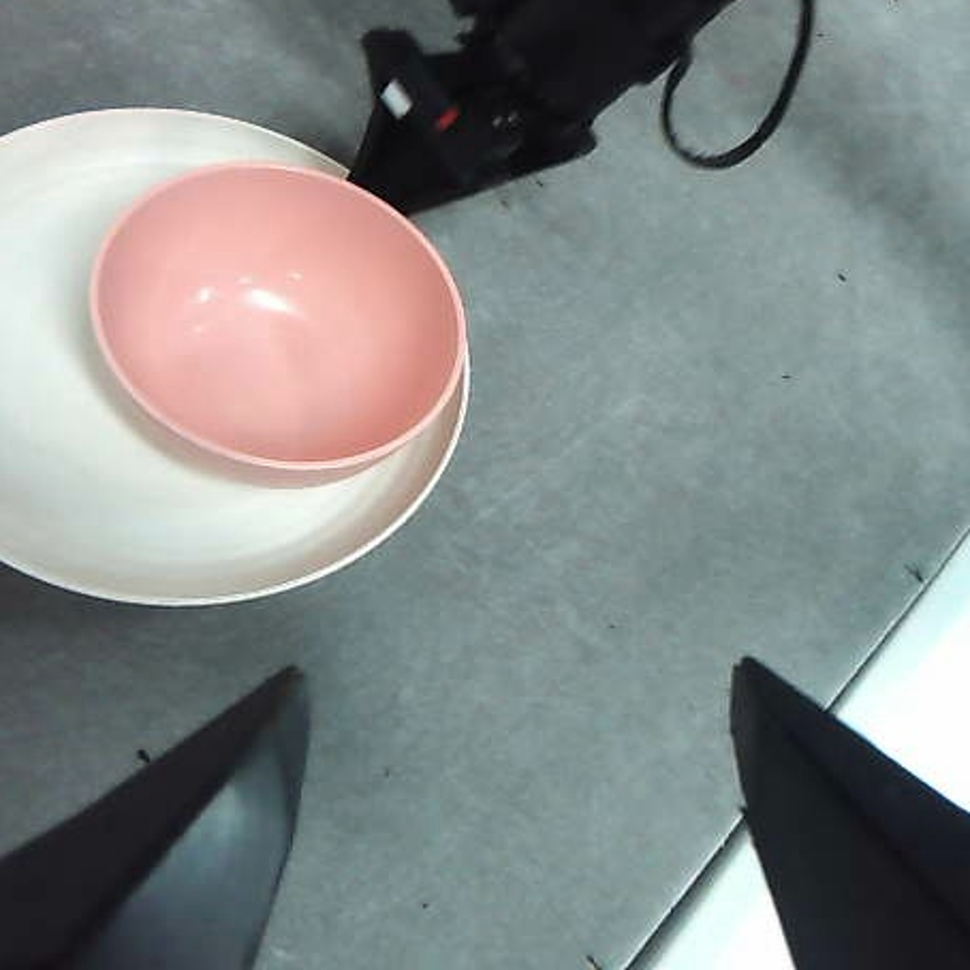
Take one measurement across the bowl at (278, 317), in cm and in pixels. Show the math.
True span ≈ 12.2 cm
Opposite edges: (111, 233), (447, 401)
Apparent span = √((447 - 111)² + (401 - 233)²) = 376 px
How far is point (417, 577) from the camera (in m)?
0.36
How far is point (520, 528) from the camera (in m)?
0.38
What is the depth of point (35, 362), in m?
0.32
